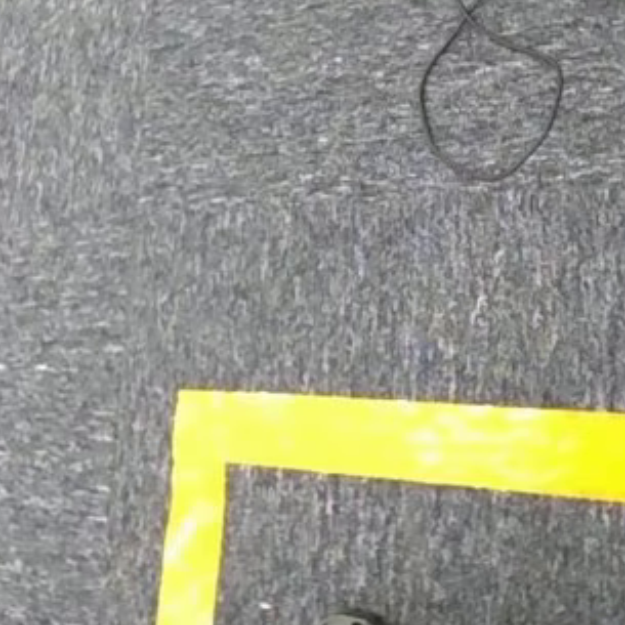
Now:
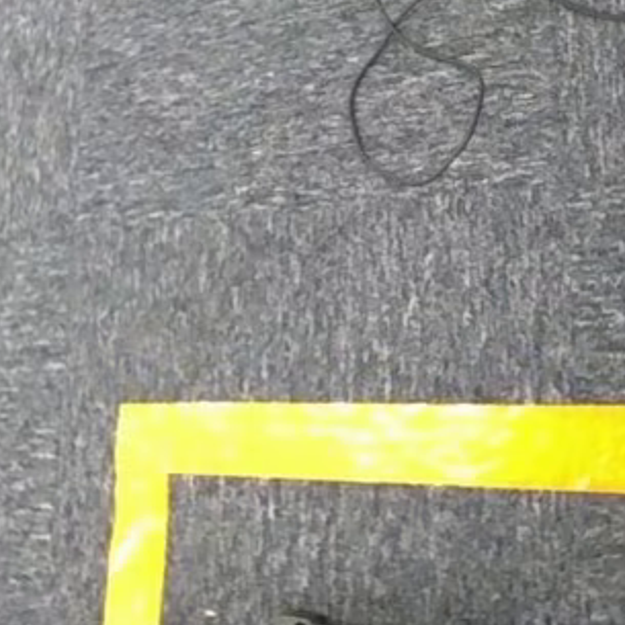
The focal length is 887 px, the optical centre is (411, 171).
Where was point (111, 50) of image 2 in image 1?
[176, 30]
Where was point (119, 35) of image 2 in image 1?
[185, 16]
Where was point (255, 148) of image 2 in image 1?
[321, 135]
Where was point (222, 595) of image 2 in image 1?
[277, 589]
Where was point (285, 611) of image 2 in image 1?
[342, 610]
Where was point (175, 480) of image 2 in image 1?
[232, 470]
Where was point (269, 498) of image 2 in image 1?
[327, 494]
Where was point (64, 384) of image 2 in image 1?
[123, 367]
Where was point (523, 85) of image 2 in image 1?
[603, 78]
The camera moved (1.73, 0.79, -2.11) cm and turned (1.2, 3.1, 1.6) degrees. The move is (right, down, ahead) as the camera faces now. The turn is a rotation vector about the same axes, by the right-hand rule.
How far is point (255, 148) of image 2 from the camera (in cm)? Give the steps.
In image 1: (321, 135)
Lens distortion: small
Corrected for the turn = (321, 135) rotated by (-1.2, -3.1, -1.6) degrees = (272, 157)
Disparity in x = 272 - 255 = 17 px
Pixels from centre = 272 - 411 = -139 px
Depth = (focal length * move right - pixels from centre * move ahead) / disparity = (887 * 1.73 - (-139) * (-2.11)) / 17 = (1534.51 - 293.29) / 17 = 1241.22 / 17 = 73.0 cm
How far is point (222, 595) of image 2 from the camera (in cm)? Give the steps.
In image 1: (277, 589)
Lens distortion: small
Corrected for the turn = (277, 589) rotated by (-1.2, -3.1, -1.6) degrees = (238, 620)
Disparity in y = 620 - 595 = 25 px
Pixels from centre = 620 - 171 = 449 px
Depth = (focal length * move down - pixels from centre * move ahead) / disparity = (887 * 0.79 - 449 * (-2.11)) / 25 = (700.73 - (-947.39)) / 25 = 1648.12 / 25 = 65.9 cm
